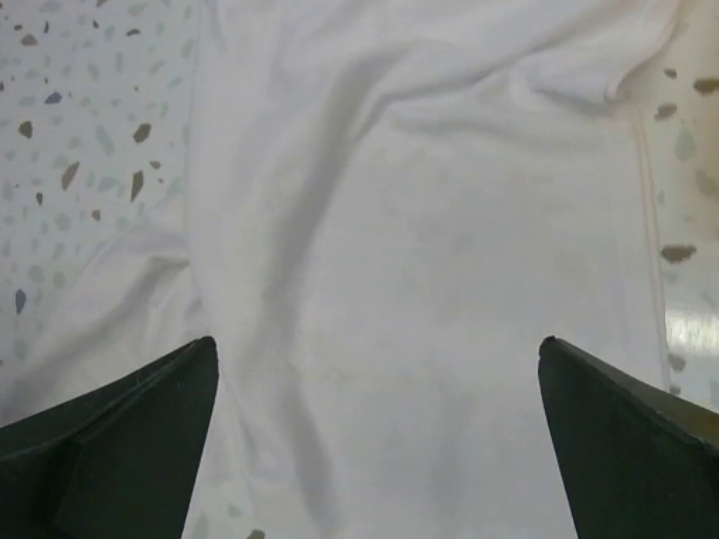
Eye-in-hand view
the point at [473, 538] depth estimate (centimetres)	33.8
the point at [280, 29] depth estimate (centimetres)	44.4
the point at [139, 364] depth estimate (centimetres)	43.9
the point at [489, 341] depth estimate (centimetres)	35.4
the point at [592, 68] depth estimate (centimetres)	36.0
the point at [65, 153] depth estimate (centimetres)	49.8
